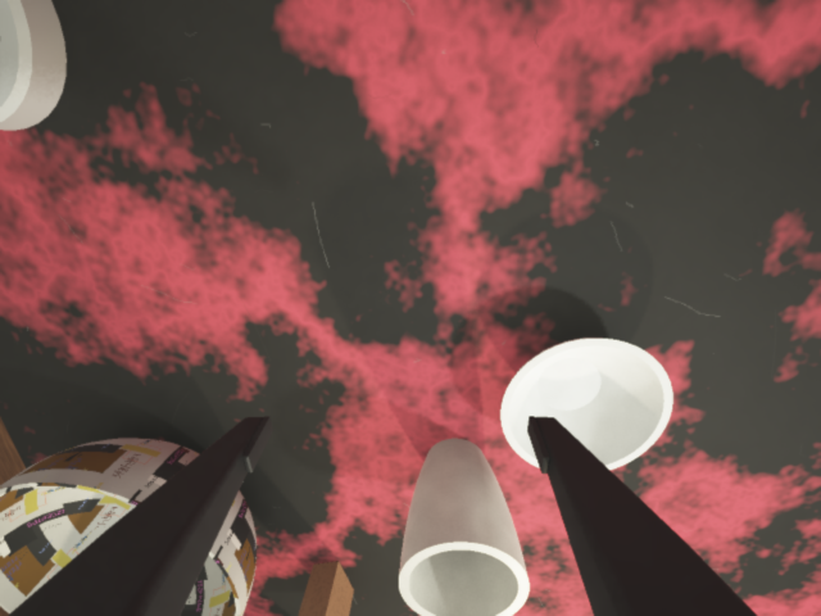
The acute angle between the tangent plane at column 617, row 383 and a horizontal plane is 44 degrees.
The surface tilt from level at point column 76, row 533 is 57 degrees.
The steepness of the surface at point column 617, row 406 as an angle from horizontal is 46 degrees.
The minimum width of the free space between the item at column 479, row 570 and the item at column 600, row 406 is 0.02 metres.
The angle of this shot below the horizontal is 68 degrees.
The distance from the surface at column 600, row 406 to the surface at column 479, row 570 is 0.12 metres.
